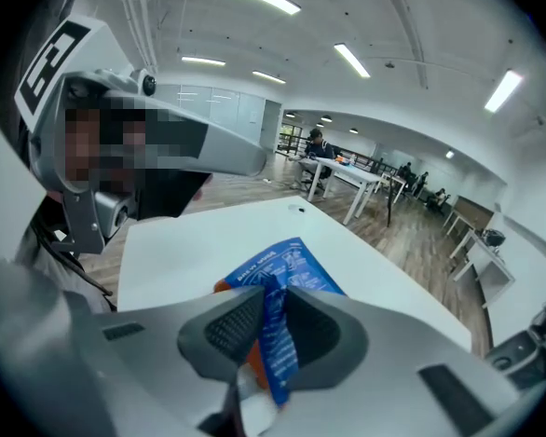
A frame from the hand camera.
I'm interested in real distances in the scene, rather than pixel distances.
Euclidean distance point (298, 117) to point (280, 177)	3.9 m
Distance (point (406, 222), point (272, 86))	6.4 m
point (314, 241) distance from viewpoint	0.4 m
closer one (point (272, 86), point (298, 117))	point (272, 86)
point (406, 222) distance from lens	2.4 m
